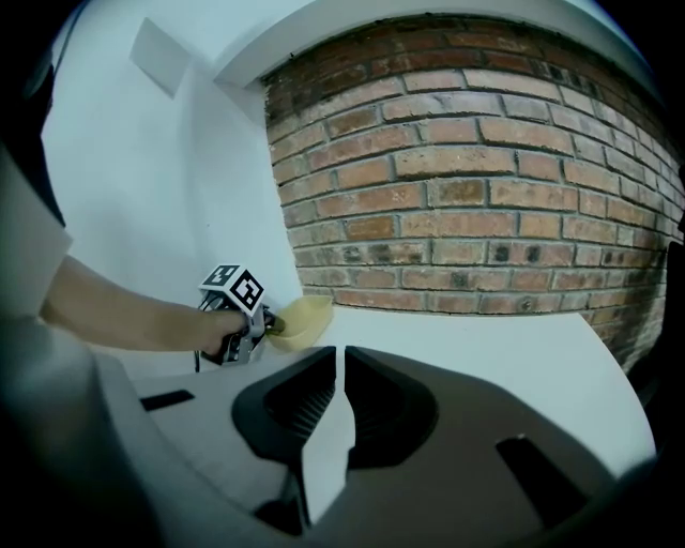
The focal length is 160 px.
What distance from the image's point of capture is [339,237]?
1.240 ft

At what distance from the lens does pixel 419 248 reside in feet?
1.033

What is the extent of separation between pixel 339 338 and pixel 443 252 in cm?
28.7

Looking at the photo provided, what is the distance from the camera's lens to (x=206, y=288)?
21.1cm

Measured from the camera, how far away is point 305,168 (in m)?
0.344

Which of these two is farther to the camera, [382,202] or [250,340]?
[382,202]

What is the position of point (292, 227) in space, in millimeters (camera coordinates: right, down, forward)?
(-135, -121, 423)

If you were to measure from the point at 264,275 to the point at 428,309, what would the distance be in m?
0.416

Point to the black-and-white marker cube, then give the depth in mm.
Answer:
[233,290], 217 mm

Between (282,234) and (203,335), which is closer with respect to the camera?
(203,335)

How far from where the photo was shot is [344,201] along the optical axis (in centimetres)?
34.1

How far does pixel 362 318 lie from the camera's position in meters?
0.395

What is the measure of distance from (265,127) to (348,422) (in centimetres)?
66.6

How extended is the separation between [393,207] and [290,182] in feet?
0.866

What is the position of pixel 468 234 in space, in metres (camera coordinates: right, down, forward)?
(0.245, -0.071, 0.264)

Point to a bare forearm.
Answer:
(117, 316)

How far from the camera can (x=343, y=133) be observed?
28.1 cm

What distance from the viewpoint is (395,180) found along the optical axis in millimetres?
283

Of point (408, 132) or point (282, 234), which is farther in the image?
point (282, 234)
